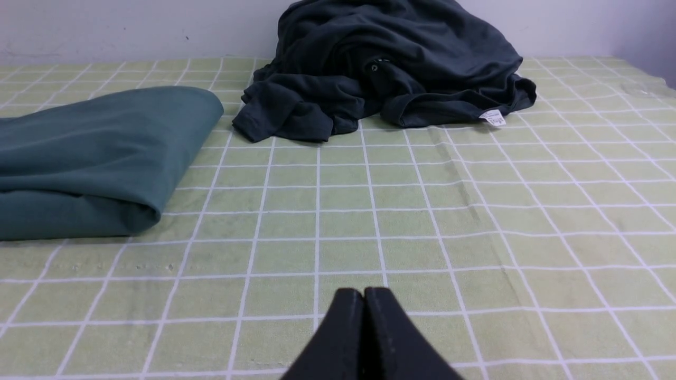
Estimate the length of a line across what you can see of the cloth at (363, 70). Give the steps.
Real size ≈ 31.1 cm
Edge pixels: (256, 70), (515, 70)
Size in the image = 515 - 256 = 259 px
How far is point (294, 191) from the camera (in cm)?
40.3
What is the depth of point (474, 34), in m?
0.550
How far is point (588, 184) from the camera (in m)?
0.409
